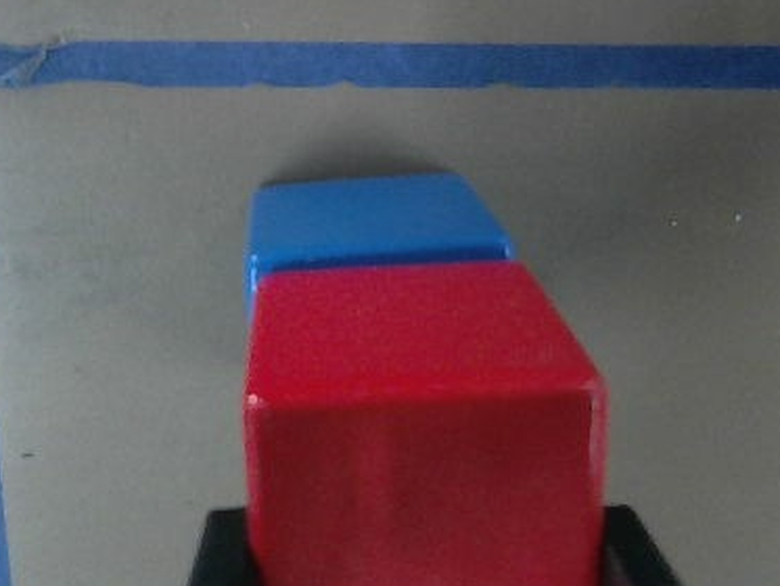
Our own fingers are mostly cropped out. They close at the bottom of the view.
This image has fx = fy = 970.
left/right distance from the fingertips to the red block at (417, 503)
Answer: Left 0.1 inches.
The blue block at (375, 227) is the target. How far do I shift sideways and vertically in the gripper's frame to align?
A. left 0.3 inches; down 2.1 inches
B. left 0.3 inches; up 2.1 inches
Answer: B
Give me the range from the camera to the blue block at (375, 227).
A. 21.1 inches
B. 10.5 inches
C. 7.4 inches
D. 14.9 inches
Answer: C
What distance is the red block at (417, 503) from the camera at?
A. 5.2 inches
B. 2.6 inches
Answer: A
